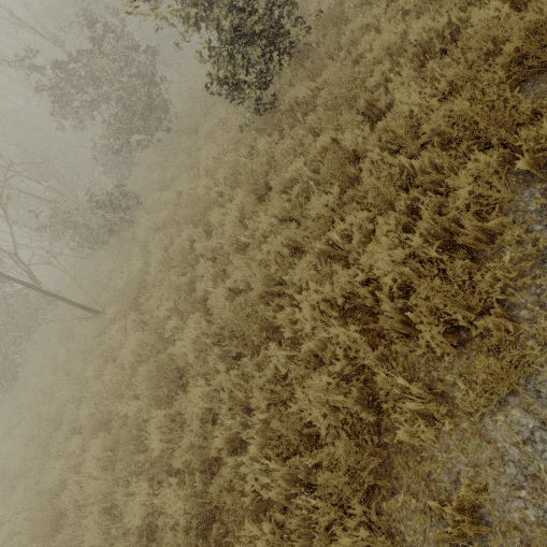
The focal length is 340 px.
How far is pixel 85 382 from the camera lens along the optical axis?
9.62 metres

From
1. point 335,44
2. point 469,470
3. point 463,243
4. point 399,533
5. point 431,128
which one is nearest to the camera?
point 469,470

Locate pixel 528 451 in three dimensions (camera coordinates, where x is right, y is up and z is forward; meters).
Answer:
(1.71, -1.19, 2.37)

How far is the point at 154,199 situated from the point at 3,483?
9730mm

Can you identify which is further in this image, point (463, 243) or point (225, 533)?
point (225, 533)

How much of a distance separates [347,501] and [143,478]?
3.63 meters

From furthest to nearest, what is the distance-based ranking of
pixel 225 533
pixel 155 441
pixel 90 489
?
pixel 90 489 > pixel 155 441 > pixel 225 533

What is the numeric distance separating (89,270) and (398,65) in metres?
14.4

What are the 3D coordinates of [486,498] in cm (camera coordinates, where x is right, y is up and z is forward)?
(145, -151, 242)

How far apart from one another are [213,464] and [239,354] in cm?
152

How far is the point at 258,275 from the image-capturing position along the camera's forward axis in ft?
17.3

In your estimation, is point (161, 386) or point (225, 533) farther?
point (161, 386)

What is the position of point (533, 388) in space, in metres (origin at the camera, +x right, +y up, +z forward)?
(1.84, -0.80, 2.47)

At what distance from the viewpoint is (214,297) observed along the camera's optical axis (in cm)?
622

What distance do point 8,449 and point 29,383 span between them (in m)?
2.25

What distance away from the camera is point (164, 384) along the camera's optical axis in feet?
19.5

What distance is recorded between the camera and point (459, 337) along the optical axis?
3.05m

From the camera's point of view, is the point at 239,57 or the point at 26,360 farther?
the point at 26,360

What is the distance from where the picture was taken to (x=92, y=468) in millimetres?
6623

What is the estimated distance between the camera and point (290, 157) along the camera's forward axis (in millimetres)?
5940

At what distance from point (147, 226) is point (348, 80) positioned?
808 centimetres

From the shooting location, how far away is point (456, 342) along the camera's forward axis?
3.05m

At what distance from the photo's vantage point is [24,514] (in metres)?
8.39
